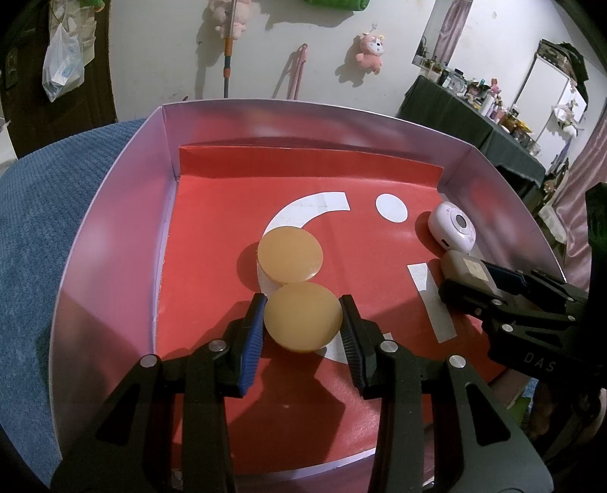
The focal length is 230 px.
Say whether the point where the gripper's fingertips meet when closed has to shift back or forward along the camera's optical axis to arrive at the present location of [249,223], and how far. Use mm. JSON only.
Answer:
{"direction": "forward", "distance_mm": 29}

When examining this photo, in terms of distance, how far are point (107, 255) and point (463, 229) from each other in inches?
9.71

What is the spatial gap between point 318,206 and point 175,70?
4.470ft

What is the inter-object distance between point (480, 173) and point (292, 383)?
0.28 metres

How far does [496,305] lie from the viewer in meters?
0.09

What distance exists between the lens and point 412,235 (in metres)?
0.19

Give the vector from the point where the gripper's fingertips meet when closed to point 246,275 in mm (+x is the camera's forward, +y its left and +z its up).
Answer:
(5, 32, 16)

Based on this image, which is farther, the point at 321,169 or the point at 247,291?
the point at 321,169

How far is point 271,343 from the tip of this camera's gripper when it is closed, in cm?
2.8

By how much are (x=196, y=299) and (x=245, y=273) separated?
1.31 inches

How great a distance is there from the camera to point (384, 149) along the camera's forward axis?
198 mm

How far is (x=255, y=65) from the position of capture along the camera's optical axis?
0.98 m

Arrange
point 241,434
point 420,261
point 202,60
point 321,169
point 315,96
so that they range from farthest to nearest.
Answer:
point 315,96
point 202,60
point 321,169
point 420,261
point 241,434

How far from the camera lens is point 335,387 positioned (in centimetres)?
10.6

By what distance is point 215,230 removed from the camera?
150mm

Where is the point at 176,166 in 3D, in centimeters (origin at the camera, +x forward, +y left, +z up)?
(16.3, 10.1, 6.2)

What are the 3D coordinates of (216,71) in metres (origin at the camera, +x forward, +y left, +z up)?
(0.961, 0.468, 0.947)

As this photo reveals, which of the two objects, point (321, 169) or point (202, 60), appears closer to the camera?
point (321, 169)

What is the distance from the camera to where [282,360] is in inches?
4.33

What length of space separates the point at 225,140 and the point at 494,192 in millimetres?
278

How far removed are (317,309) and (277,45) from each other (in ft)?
4.38

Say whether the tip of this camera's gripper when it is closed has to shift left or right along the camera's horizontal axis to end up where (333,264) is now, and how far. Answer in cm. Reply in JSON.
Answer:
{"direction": "right", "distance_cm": 2.1}

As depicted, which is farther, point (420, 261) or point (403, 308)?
point (420, 261)

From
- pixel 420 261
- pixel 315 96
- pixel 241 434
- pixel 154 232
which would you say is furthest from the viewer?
pixel 315 96

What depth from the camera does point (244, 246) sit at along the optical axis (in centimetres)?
14.7

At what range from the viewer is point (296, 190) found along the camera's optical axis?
7.40 inches

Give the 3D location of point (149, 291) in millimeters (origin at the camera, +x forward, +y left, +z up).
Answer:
(108, 85, -27)
